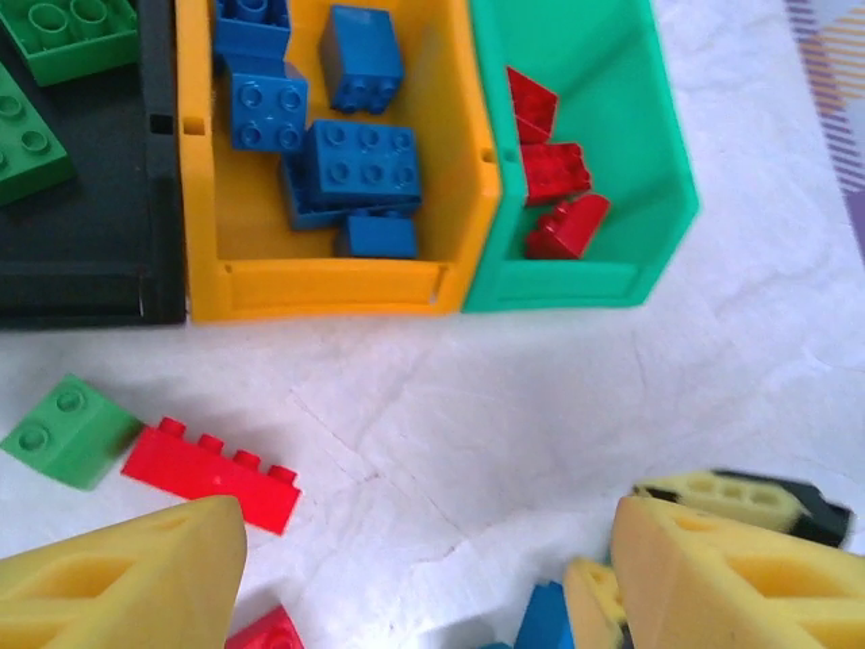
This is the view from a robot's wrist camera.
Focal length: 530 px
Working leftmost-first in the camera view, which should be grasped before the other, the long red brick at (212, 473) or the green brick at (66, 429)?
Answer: The green brick
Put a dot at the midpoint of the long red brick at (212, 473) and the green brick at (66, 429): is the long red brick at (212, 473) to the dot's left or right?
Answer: Right
